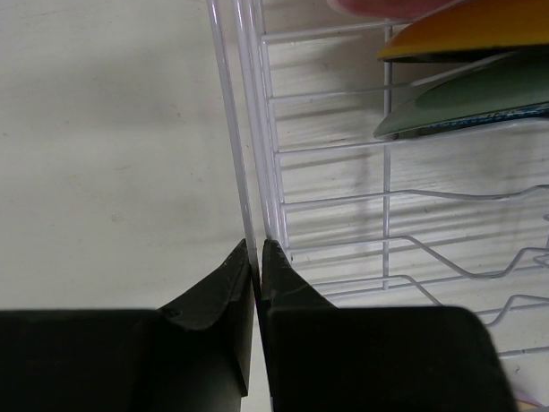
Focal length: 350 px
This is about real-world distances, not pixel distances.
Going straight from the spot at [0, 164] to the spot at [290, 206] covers 7 inches.
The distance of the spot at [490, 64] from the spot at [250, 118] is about 5 inches.
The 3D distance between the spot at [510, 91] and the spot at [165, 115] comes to 7 inches.
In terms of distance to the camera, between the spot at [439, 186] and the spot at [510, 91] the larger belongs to the spot at [439, 186].
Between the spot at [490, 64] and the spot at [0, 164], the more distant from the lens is the spot at [0, 164].
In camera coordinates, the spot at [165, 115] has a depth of 8 inches.
